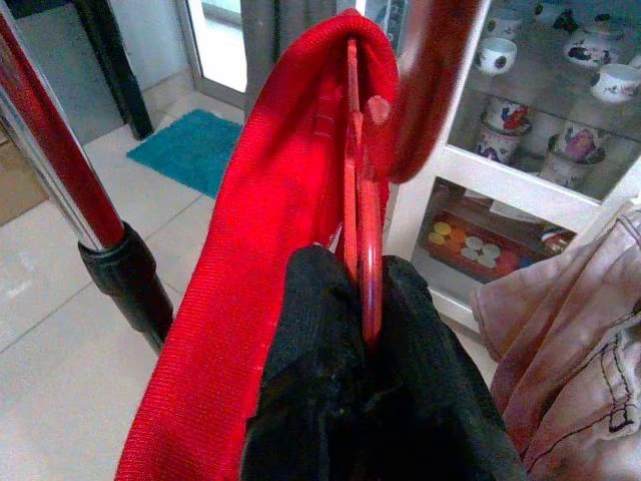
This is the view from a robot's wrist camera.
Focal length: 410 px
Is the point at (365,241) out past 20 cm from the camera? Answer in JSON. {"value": false}
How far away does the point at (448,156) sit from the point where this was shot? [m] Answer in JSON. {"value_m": 0.644}
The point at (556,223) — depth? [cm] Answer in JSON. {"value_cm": 63.5}
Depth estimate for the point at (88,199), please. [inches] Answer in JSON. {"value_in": 7.1}
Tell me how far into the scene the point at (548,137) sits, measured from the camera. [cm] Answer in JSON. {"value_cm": 61.7}
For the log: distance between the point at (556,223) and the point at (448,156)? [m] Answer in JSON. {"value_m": 0.198}
